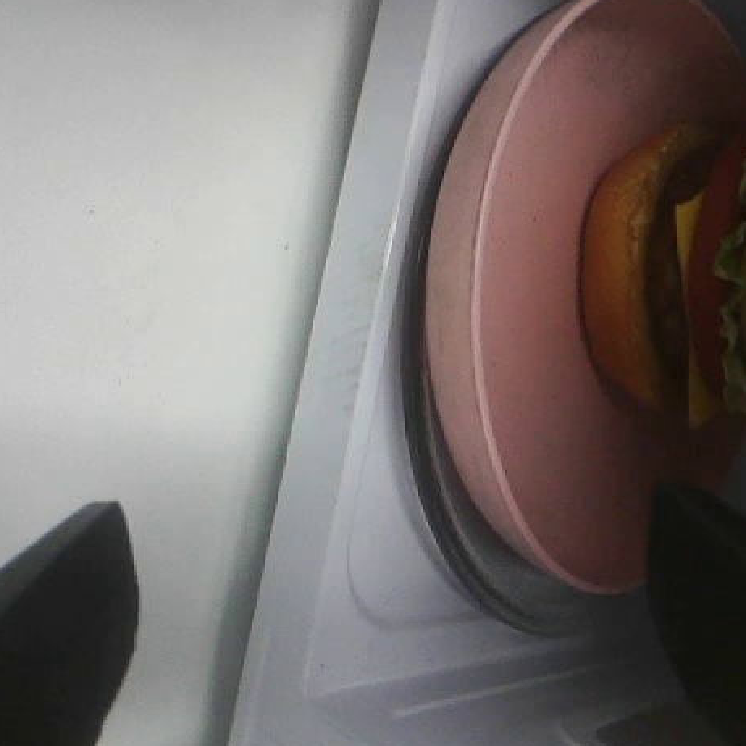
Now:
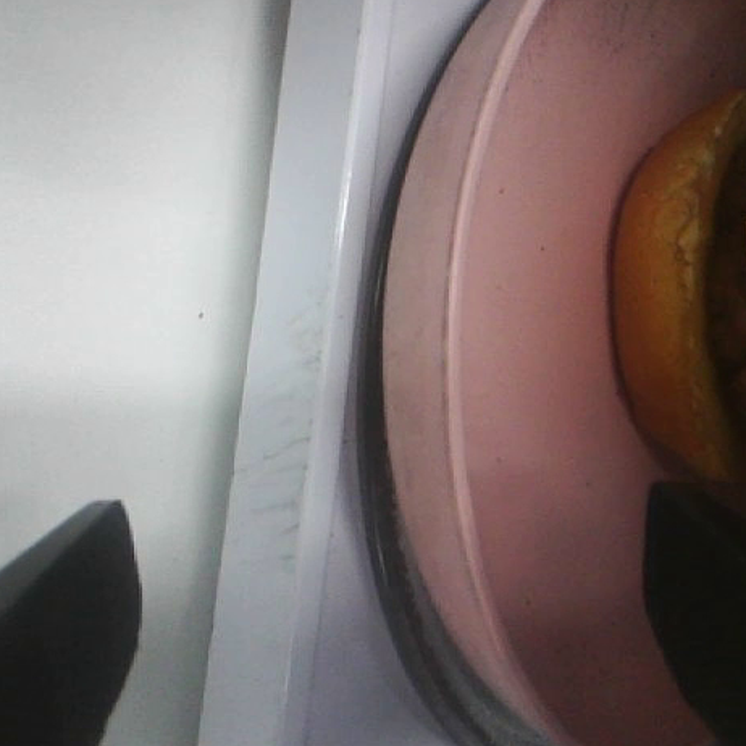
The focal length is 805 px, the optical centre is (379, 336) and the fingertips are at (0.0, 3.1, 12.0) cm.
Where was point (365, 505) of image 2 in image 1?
[403, 373]
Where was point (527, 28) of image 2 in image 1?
[537, 65]
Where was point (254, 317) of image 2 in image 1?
[330, 245]
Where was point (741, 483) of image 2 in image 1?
[668, 410]
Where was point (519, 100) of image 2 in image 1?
[529, 115]
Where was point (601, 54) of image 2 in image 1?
[587, 88]
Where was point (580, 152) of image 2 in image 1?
[567, 154]
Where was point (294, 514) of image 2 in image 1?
[355, 377]
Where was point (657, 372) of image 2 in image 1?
[609, 314]
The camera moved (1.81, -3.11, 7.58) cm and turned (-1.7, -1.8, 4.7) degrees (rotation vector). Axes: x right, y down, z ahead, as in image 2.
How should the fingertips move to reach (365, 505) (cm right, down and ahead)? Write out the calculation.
Same point in image 1: (403, 373)
Lens distortion: small
With the camera's turn undone = (403, 373) rotated by (1.7, 1.8, -4.7) degrees = (430, 346)
Shift in y = 346 - 505 = -159 px
Pixels from centre = 346 - 336 = 10 px
Depth = (focal length * move down - pixels from centre * move ahead) / shift = (805 * (-3.11) - 10 * 7.58) / (-159) = (-2503.55 - 75.8) / (-159) = -2579.35 / (-159) = 16.2 cm
Right of the camera = (x - centre x) * depth / focal length = (365 - 379) * 16.2 / 805 = -0.3 cm
Down from the camera = (y - centre y) * depth / focal length = (505 - 336) * 16.2 / 805 = 3.4 cm
Offset = (right, down, depth) - fingertips = (-0.3, 3.4, 16.2) - (0.0, 3.1, 12.0) = (-0.3, 0.3, 4.2) cm
If I closed now, would that point be between the fingertips? no
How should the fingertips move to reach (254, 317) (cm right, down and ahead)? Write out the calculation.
Same point in image 1: (330, 245)
Lens distortion: small
With the camera's turn undone = (330, 245) rotated by (1.7, 1.8, -4.7) degrees = (347, 224)
Shift in x = 347 - 254 = 93 px
Pixels from centre = 347 - 379 = -32 px
Depth = (focal length * move right - pixels from centre * move ahead) / shift = (805 * 1.81 - (-32) * 7.58) / 93 = (1457.05 - (-242.56)) / 93 = 1699.61 / 93 = 18.3 cm
Right of the camera = (x - centre x) * depth / focal length = (254 - 379) * 18.3 / 805 = -2.8 cm
Down from the camera = (y - centre y) * depth / focal length = (317 - 336) * 18.3 / 805 = -0.4 cm
Offset = (right, down, depth) - fingertips = (-2.8, -0.4, 18.3) - (0.0, 3.1, 12.0) = (-2.8, -3.5, 6.3) cm
If I closed now, would that point be between the fingertips? no
